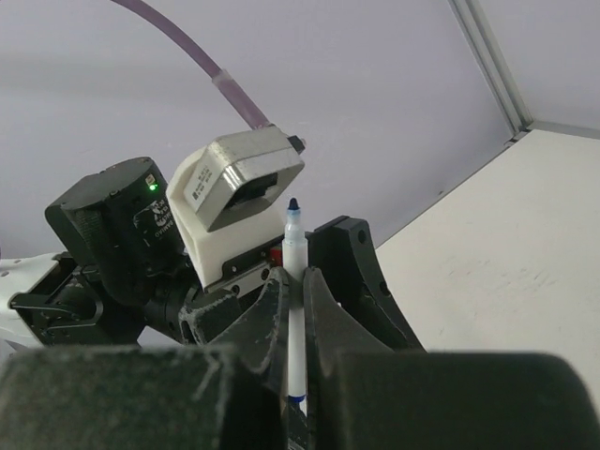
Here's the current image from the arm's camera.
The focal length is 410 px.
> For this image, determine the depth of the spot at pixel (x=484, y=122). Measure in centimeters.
approximately 74.8 centimeters
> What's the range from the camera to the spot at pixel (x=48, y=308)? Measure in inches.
approximately 10.2 inches
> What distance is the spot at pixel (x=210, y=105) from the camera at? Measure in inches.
approximately 25.7 inches
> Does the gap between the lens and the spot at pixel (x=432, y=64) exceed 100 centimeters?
nope
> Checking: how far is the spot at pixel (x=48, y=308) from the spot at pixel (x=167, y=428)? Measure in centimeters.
approximately 27.8 centimeters
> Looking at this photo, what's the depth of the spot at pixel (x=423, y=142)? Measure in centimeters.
approximately 74.3 centimeters
